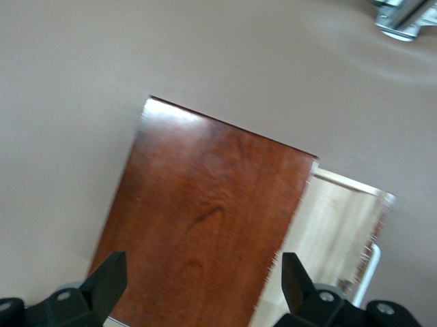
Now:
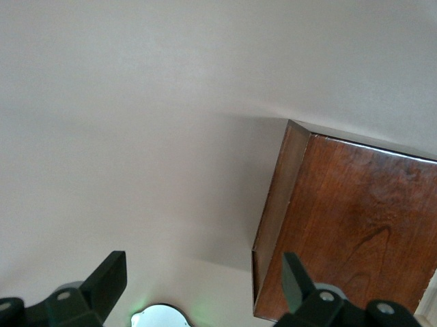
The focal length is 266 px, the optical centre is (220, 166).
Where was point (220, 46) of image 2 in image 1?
[136, 46]
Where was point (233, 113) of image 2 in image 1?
[138, 106]
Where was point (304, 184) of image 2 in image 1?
[140, 148]
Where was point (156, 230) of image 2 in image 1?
[47, 217]
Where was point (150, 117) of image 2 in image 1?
[65, 101]
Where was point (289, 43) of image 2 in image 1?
[195, 50]
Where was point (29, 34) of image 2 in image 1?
out of view
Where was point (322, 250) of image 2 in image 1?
[154, 226]
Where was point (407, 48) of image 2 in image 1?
[299, 66]
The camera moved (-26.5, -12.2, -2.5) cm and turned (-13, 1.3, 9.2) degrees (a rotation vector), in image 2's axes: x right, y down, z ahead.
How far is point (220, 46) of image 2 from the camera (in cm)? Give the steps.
Match in image 1: (136, 46)
Lens distortion: small
With the camera's turn undone = (136, 46) rotated by (13, -1.3, -9.2) degrees = (91, -19)
Disparity in x = 91 - 220 = -129 px
Pixels from centre = 91 - 220 = -129 px
Depth = (focal length · move right - pixels from centre · move ahead) / disparity = (266 · (-26.5) - (-129) · (-2.5)) / (-129) = (-7049 - 322.5) / (-129) = -7371.5 / (-129) = 57.1 cm
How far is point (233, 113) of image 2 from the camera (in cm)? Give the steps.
Match in image 1: (138, 106)
Lens distortion: small
With the camera's turn undone = (138, 106) rotated by (13, -1.3, -9.2) degrees = (110, 54)
Disparity in x = 110 - 233 = -123 px
Pixels from centre = 110 - 220 = -110 px
Depth = (focal length · move right - pixels from centre · move ahead) / disparity = (266 · (-26.5) - (-110) · (-2.5)) / (-123) = (-7049 - 275) / (-123) = -7324 / (-123) = 59.5 cm
